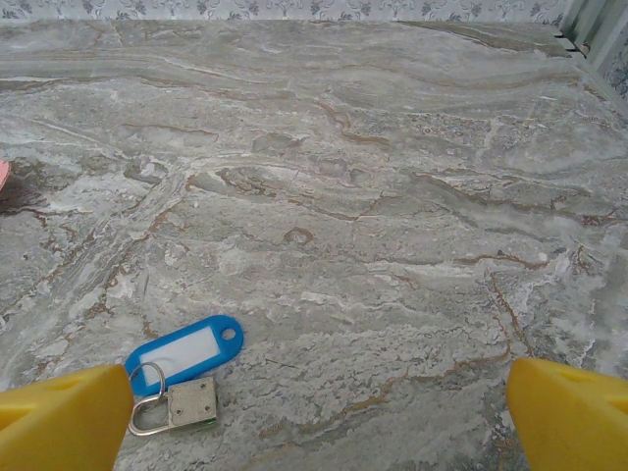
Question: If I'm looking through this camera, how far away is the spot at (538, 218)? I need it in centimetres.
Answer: It's about 20.9 cm away.

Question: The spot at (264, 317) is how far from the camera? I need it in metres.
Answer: Around 0.170 m.

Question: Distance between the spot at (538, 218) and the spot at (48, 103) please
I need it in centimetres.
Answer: Best guess: 33.1 cm.

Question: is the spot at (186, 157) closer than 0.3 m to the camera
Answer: Yes

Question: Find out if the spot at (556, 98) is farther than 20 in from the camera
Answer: No

